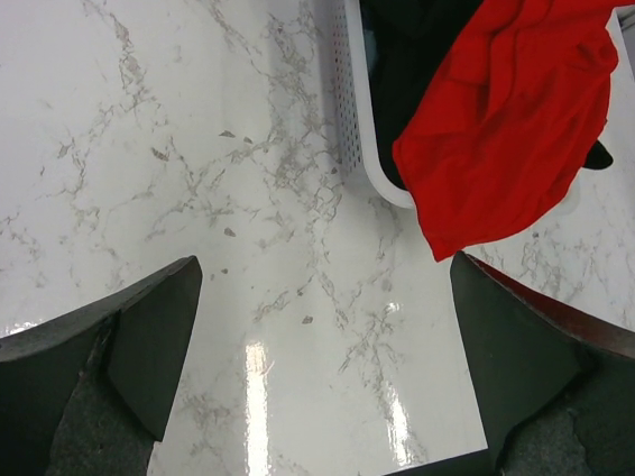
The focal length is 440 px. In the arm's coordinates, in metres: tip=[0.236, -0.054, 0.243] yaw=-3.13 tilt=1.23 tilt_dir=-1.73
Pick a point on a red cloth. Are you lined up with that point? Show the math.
Red cloth: pixel (505, 127)
Where the gripper would land, going straight down: (197, 314)
Offset right in the image ~ 0.193 m
Offset up in the image ~ 0.137 m
Image right, in the arm's axes = (cos(yaw), sin(yaw)) = (cos(-3.13), sin(-3.13)) = (-1.000, -0.012)
Image up, in the arm's axes = (-sin(yaw), cos(yaw)) = (0.012, -1.000)
Move = offset right * image right + offset up * image up = 0.193 * (-1.000, -0.012) + 0.137 * (0.012, -1.000) = (-0.191, -0.139) m
Goal = tip + move = (0.236, -0.054) + (-0.191, -0.139) = (0.045, -0.193) m
Length of the move = sqrt((-0.191)**2 + (-0.139)**2) = 0.236 m
Lined up (within 0.02 m)? 0.236 >= 0.02, so no
